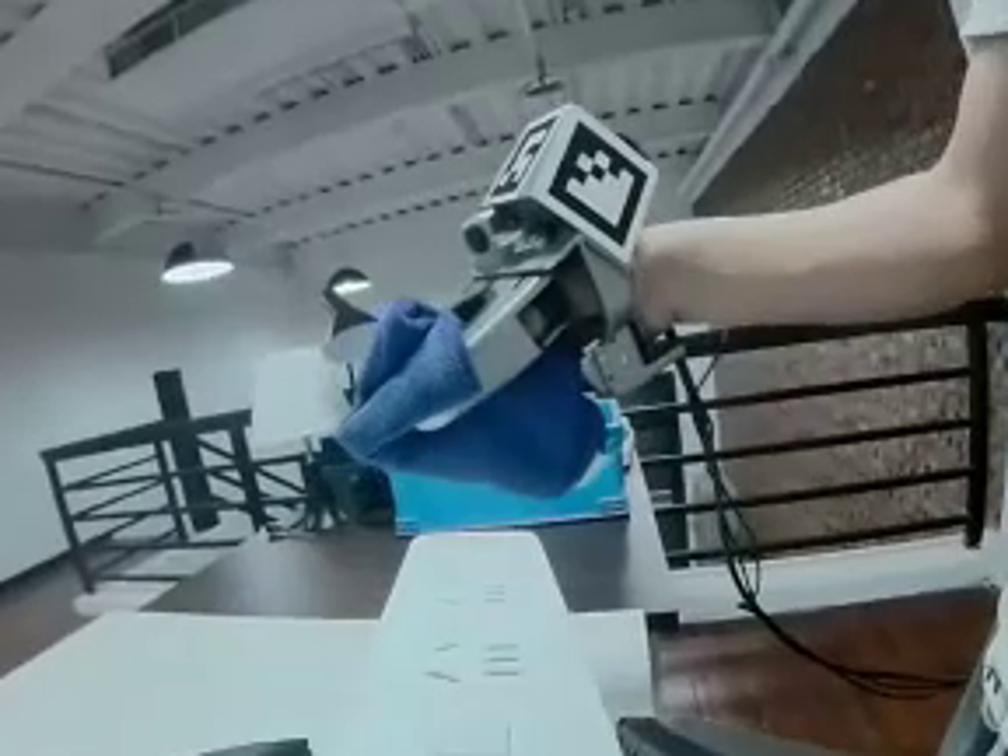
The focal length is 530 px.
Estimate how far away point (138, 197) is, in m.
3.748
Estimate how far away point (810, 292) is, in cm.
24.7
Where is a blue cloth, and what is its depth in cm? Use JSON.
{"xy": [530, 439], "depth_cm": 27.8}
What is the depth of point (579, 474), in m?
0.296
